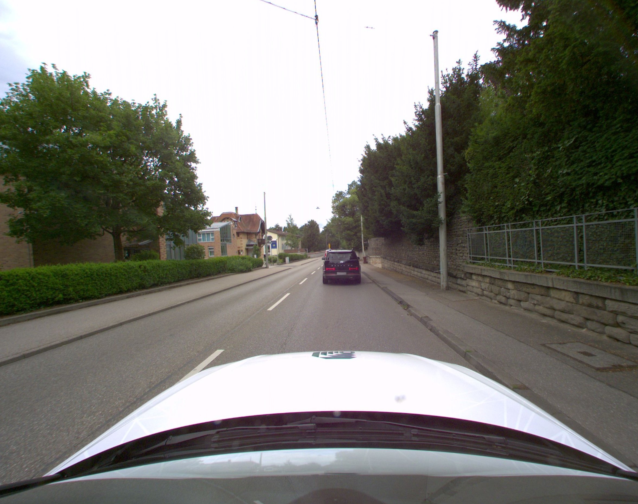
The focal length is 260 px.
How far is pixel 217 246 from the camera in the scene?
43.3 meters

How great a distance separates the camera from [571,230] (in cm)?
450

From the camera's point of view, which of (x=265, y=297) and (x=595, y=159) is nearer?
(x=595, y=159)

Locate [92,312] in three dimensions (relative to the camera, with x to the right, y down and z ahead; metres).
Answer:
(-6.87, 1.80, 8.28)

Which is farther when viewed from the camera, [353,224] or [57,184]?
[353,224]

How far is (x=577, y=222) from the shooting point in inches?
161

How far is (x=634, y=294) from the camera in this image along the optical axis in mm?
3175

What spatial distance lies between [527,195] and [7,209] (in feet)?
74.7

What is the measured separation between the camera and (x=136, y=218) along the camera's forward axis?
1370 cm

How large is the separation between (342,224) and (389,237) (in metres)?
24.7

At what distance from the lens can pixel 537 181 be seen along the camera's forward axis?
4.87 m

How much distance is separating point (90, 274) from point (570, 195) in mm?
13630

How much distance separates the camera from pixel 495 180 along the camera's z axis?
614cm

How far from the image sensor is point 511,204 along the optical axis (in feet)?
18.6

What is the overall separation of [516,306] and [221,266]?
19318mm

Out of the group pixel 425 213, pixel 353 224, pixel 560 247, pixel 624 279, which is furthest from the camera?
pixel 353 224

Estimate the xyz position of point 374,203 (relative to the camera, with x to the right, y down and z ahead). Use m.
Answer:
(3.31, -2.82, 15.39)

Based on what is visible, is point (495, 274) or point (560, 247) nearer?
point (560, 247)

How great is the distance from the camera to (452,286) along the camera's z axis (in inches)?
343

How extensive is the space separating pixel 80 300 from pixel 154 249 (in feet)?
43.3

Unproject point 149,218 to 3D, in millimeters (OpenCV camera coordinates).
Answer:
(-9012, -1731, 14402)

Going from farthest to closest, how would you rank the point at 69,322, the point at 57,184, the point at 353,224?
the point at 353,224 > the point at 57,184 > the point at 69,322

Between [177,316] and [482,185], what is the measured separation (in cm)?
896
